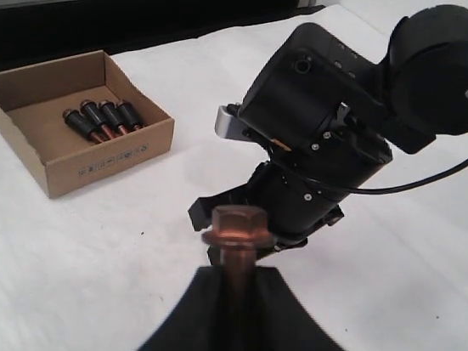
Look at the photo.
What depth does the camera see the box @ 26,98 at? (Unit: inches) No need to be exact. 20 in
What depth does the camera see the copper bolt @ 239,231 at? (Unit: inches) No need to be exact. 4 in
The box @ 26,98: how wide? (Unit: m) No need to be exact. 0.15 m
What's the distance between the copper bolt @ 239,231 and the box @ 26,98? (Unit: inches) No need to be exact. 19 in
